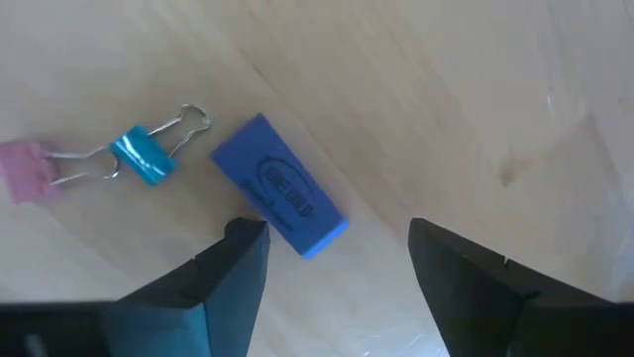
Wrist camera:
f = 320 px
If the blue eraser seen at (280,198) were slid straight toward the pink clip seen at (20,171), would it move left or right across the image?
Options: left | right
=> left
From the camera's view, can you rule out the blue binder clip seen at (149,156) being to the right of the pink clip seen at (20,171)?
Options: no | yes
=> no
If the blue binder clip seen at (149,156) stays put and the blue eraser seen at (280,198) is nudged so they separate, which way is the blue eraser seen at (280,198) nudged, left or right, as the camera sees it?
Options: right | left
=> right
